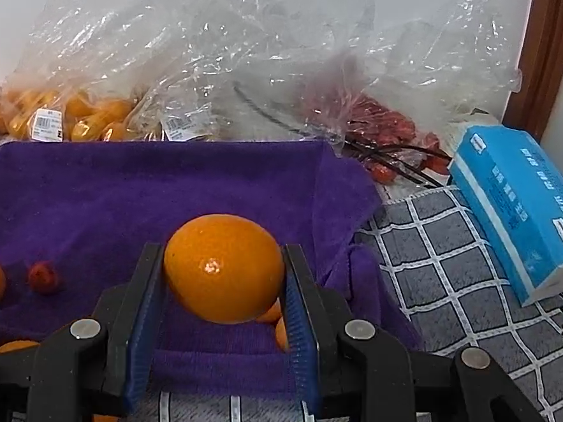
Filling the blank in 'the large orange at (223,264) is to the ___ of the blue tissue pack', which word makes it false, right or left? Return JSON. Answer: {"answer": "right"}
If the large orange at (223,264) were nudged slightly to the right in the image, would the gap between it and the blue tissue pack in the photo shrink? Return JSON. Answer: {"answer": "yes"}
Moving the large orange at (223,264) and the blue tissue pack only sideways so that one eclipses the other as seen from the camera, which gets eclipsed, the large orange at (223,264) or the blue tissue pack? Return JSON. Answer: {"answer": "the blue tissue pack"}
